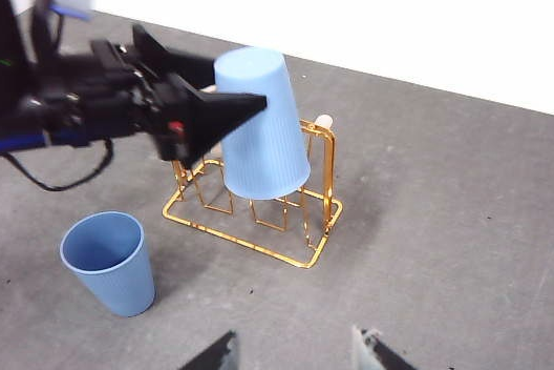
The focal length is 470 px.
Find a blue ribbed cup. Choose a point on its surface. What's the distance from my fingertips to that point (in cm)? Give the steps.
Where the fingertips would meet: pixel (308, 364), depth ≈ 12.3 cm
Blue ribbed cup: pixel (267, 165), depth ≈ 42.9 cm
Forward = object depth − fingertip depth = 42.9 − 12.3 = 30.6 cm
Right of the fingertips ≈ -3.5 cm
Down from the fingertips ≈ -10.7 cm
Distance = √(forward² + right² + down²) = √(30.6² + (-3.5)² + (-10.7)²) = 32.6 cm
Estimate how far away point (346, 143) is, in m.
0.747
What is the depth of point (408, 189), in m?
0.687
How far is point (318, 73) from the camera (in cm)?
86.5
